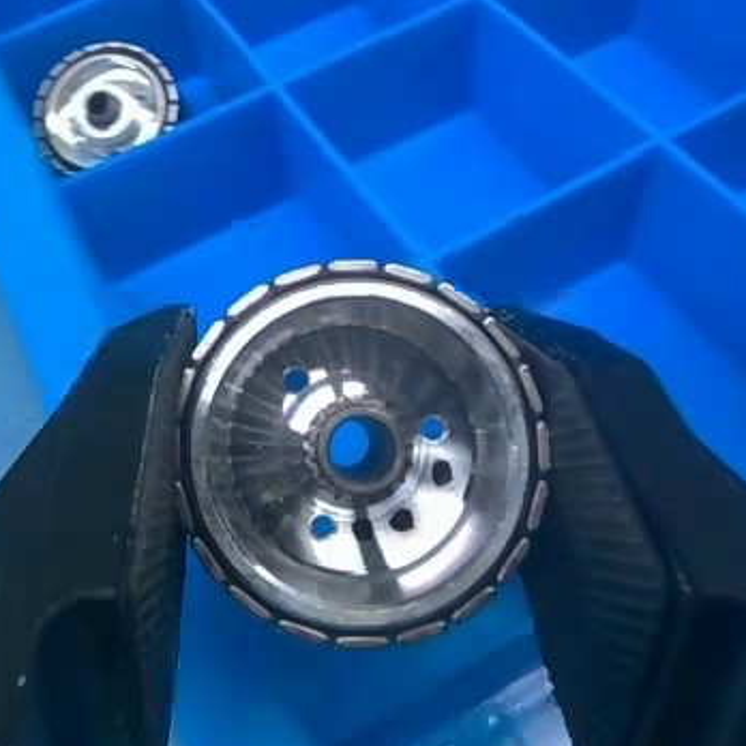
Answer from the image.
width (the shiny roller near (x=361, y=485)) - 0.034 m
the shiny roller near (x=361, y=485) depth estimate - 0.083 m
